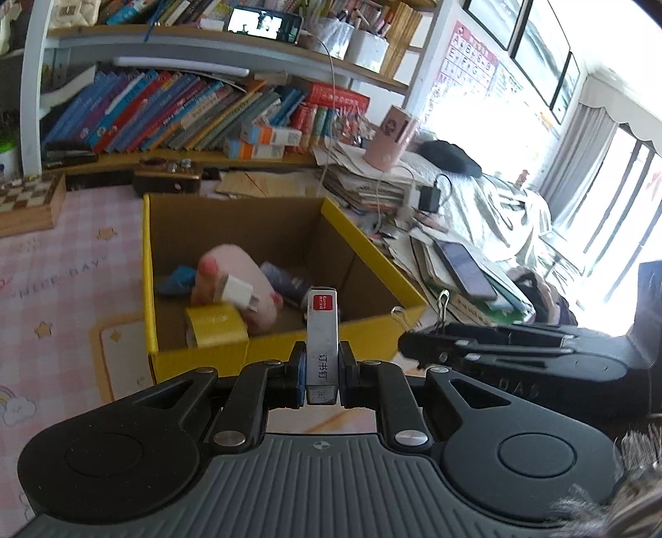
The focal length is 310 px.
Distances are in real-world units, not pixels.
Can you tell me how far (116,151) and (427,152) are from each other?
1266 mm

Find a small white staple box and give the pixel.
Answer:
[322,339]

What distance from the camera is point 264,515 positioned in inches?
1.55

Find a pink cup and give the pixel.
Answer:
[393, 137]

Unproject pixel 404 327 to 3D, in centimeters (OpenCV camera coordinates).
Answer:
(8.1, 4.9, 28.6)

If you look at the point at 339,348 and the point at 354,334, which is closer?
the point at 339,348

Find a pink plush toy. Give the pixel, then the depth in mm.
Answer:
(236, 273), 312 mm

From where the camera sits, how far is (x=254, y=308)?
306mm

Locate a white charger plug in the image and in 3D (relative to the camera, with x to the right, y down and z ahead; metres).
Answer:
[240, 294], at (-0.075, 0.018, 0.287)

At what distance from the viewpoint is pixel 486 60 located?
1177mm

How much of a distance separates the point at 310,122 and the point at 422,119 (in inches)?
30.41

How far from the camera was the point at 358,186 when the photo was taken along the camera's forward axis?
2.219ft

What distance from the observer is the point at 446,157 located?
1253mm

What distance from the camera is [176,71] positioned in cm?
51.2

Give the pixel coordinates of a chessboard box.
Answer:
(29, 203)

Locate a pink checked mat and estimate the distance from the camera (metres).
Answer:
(62, 290), 0.293 metres

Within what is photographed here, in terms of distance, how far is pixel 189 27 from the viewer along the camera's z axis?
0.411m

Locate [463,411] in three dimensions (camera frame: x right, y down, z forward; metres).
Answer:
(0.036, 0.034, 0.066)

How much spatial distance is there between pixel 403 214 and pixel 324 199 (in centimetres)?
35.6

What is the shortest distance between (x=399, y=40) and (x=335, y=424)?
0.946 metres

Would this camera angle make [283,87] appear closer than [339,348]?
No

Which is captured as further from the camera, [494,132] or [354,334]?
[494,132]

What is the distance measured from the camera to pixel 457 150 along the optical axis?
1302 mm
